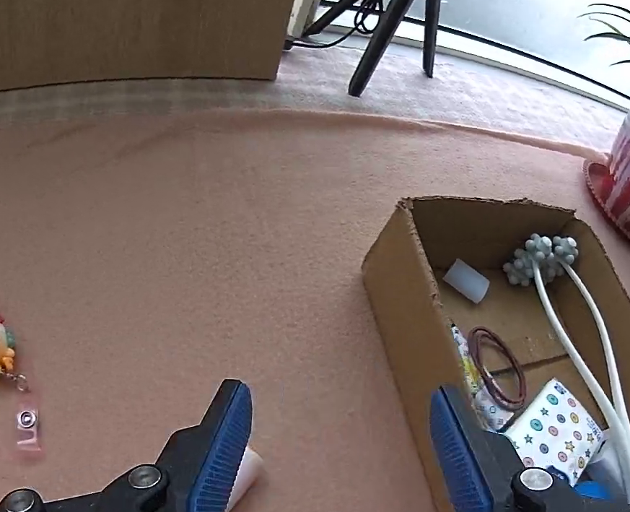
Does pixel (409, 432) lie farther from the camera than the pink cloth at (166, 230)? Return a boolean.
False
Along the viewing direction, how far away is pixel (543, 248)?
26.7 cm
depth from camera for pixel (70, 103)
29.8 cm
